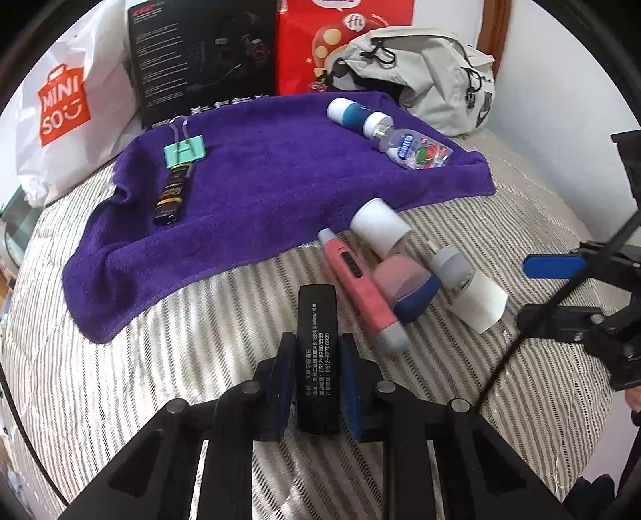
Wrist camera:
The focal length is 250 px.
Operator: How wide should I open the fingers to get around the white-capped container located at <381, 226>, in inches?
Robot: 1.4 inches
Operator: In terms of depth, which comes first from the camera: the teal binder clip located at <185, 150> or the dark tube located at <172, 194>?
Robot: the dark tube
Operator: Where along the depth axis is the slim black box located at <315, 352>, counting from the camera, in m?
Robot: 0.115 metres
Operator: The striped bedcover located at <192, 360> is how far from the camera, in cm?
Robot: 11.7 centimetres
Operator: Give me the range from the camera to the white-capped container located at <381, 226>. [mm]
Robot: 144 millimetres
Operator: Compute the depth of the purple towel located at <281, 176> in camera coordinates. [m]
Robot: 0.196 metres
